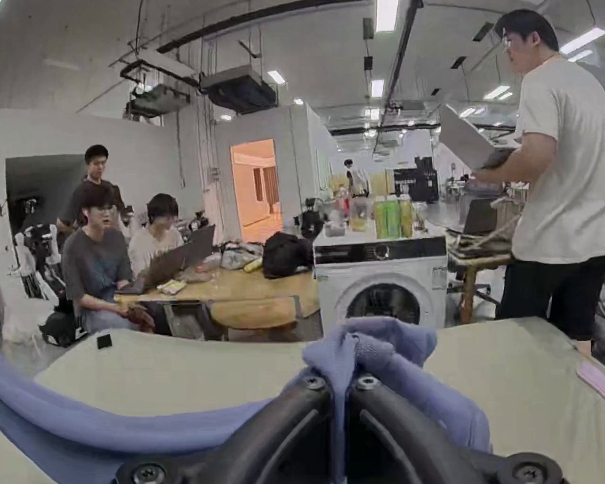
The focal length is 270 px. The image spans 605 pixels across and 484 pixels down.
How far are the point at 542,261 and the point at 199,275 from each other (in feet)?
4.632

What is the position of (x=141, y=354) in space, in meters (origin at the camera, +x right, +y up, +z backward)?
(-0.647, -0.428, -0.882)

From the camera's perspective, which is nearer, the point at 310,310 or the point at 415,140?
the point at 310,310

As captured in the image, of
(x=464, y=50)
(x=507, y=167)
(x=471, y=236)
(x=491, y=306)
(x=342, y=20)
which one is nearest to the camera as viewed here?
(x=507, y=167)

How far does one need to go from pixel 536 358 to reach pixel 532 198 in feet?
1.700

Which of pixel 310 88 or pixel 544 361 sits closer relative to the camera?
pixel 544 361

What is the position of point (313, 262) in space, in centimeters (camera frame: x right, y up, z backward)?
(4.8, -8.9, -115.7)

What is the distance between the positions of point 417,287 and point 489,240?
1.295ft

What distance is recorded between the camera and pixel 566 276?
59.5 centimetres

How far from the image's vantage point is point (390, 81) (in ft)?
18.646

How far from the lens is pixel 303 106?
5.708 meters

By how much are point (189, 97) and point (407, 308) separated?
6195 mm

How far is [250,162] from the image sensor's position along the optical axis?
6.548 metres

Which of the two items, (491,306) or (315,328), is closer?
(315,328)

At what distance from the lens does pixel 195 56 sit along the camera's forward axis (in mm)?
4727

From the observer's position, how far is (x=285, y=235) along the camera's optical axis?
117.6 centimetres

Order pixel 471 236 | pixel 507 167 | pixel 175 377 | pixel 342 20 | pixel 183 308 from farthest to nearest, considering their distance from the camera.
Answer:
pixel 342 20, pixel 183 308, pixel 471 236, pixel 175 377, pixel 507 167

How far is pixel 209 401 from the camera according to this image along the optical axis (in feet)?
2.072

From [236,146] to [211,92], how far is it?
1.622 metres

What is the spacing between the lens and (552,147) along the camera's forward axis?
0.505 meters

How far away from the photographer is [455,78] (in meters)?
6.404

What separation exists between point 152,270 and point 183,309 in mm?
537

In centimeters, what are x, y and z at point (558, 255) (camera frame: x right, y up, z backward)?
(79.0, -3.7, -57.2)
